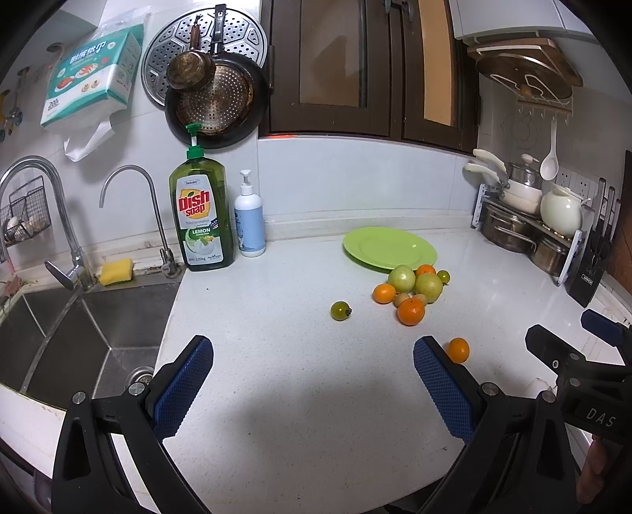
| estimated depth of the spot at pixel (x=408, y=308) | 34 centimeters |
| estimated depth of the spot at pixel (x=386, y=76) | 51 centimeters |
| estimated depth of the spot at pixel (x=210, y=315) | 36 centimeters |
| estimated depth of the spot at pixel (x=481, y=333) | 32 centimeters |
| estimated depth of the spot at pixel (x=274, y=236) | 60 centimeters |
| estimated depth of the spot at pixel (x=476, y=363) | 27 centimeters |
